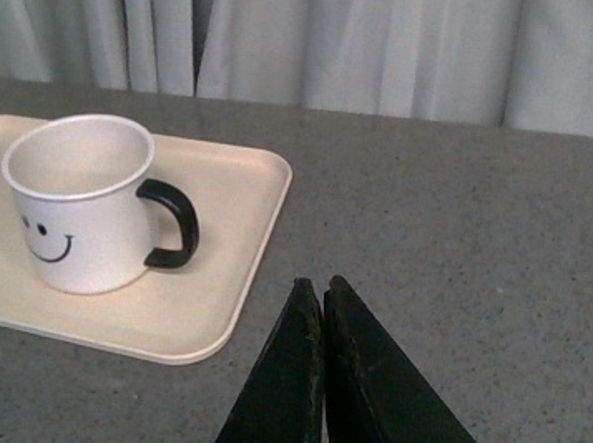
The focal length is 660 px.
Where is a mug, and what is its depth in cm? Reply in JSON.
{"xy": [73, 173], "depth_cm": 44.9}
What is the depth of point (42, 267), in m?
0.420
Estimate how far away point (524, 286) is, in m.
0.434
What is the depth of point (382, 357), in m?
0.079
